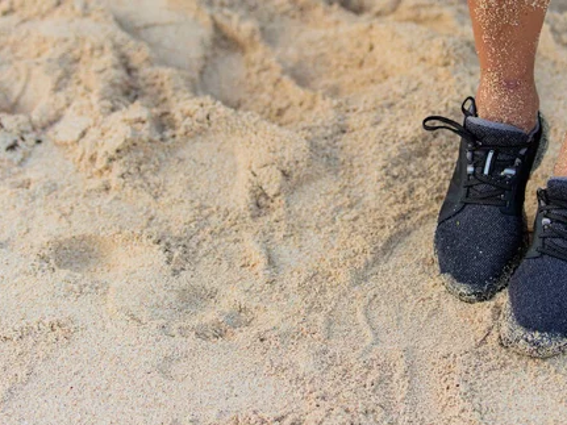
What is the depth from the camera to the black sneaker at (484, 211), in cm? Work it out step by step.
Opposite edges: (470, 95), (490, 298)
Actual size parallel to the image plane ≈ 24.0 cm
Size in pixels = √((490 − 470)² + (298 − 95)²) = 204 px
Focal length ≈ 1730 px
Depth = focal length × actual size ÷ size in pixels = 1730 × 24.0 ÷ 204 = 203.5 cm
